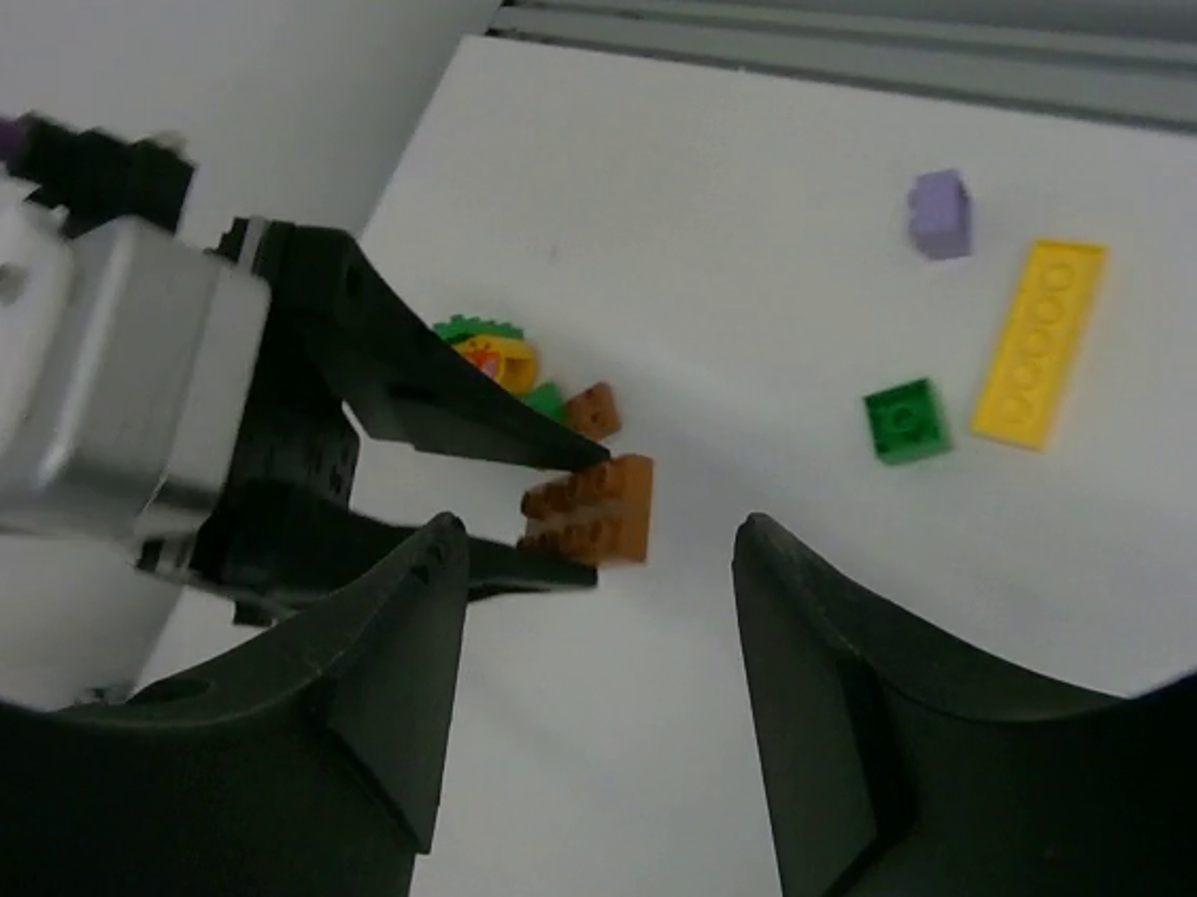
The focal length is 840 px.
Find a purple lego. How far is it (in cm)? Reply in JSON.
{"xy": [938, 205], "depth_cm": 39.3}
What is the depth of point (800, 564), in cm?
11.5
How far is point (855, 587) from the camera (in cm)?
10.5
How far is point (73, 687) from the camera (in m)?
0.78
